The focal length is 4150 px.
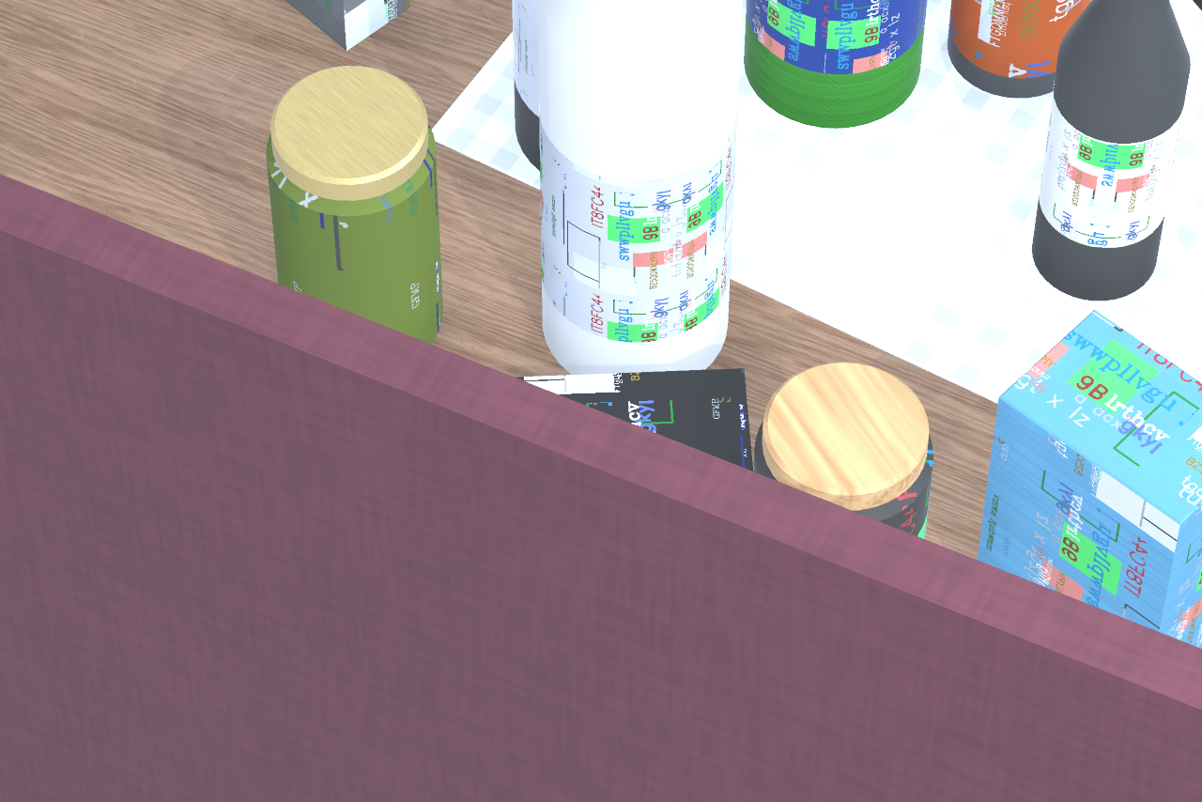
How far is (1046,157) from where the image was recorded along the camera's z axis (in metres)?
1.928

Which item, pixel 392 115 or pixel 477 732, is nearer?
pixel 477 732

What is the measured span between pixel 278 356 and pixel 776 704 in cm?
19.2

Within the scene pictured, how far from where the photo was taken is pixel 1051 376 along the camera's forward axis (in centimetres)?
175.0

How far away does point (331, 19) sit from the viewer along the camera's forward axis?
205.7 cm

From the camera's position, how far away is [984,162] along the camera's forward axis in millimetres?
2023

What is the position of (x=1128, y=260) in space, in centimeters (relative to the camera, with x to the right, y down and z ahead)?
(24.8, -6.6, 195.1)

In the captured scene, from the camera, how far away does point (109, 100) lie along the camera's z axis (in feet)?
6.714

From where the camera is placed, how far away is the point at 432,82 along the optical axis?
2054mm

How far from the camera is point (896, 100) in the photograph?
2.038m

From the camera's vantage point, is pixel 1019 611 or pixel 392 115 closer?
pixel 1019 611

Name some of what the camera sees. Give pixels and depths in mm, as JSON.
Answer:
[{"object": "jar", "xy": [358, 197], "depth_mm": 1838}]

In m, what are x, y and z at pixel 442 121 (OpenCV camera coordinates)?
(-0.078, -0.137, 2.038)

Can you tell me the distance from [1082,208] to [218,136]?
0.427 m

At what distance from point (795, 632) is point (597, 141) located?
1.826 ft

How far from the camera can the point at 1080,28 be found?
1.861m

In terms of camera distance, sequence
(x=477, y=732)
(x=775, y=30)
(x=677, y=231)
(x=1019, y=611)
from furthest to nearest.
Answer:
(x=775, y=30) > (x=677, y=231) > (x=477, y=732) > (x=1019, y=611)

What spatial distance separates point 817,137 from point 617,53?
299mm
